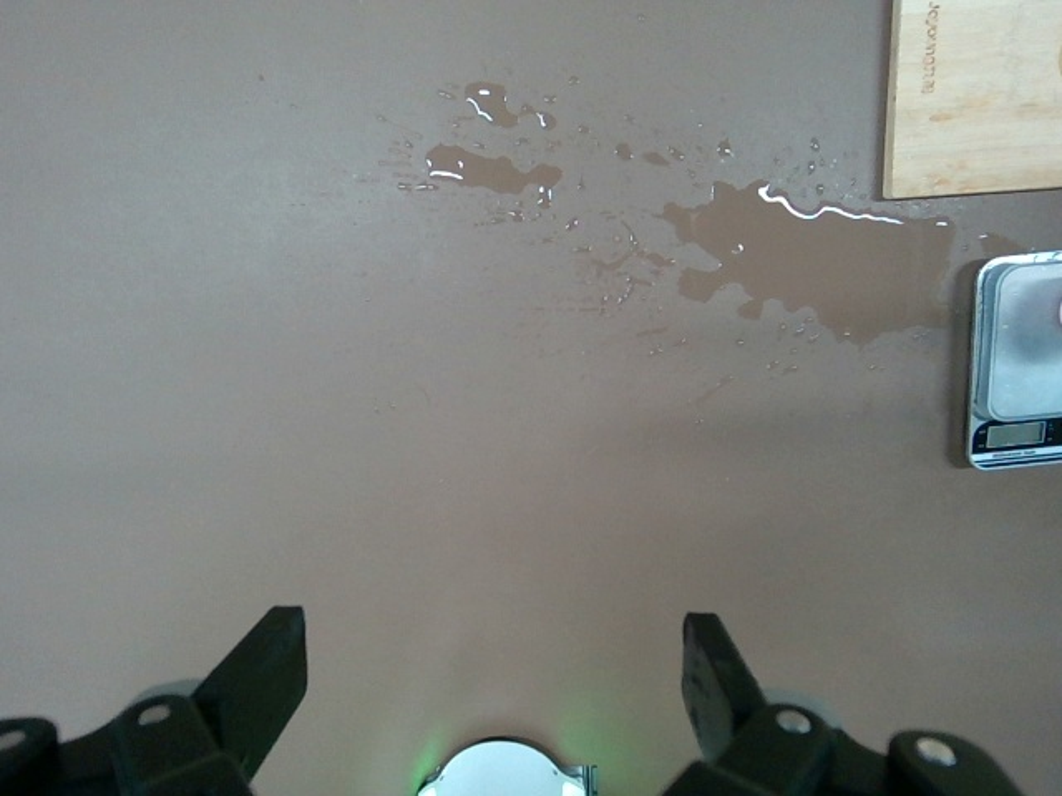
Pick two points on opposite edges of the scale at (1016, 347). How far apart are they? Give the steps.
Actual size ≈ 20.3 cm
Edges: (1013, 256), (1013, 466)
Size in pixels = 466 - 256 = 210 px
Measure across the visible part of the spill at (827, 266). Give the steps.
Actual size ≈ 25.3 cm
Edges: (677, 235), (937, 290)
Size in pixels = √((937 - 677)² + (290 - 235)²) = 266 px
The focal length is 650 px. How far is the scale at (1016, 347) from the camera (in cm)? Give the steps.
Depth = focal length · actual size / size in pixels = 650 · 20.3 / 210 = 62.8 cm
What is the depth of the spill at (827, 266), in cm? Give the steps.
Depth = focal length · actual size / size in pixels = 650 · 25.3 / 266 = 61.8 cm
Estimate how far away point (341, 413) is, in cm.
62.6
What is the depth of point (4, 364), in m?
0.611
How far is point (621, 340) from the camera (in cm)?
61.0
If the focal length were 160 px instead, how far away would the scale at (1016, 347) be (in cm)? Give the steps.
Depth = focal length · actual size / size in pixels = 160 · 20.3 / 210 = 15.5 cm
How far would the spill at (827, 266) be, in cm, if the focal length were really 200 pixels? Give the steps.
Depth = focal length · actual size / size in pixels = 200 · 25.3 / 266 = 19.0 cm
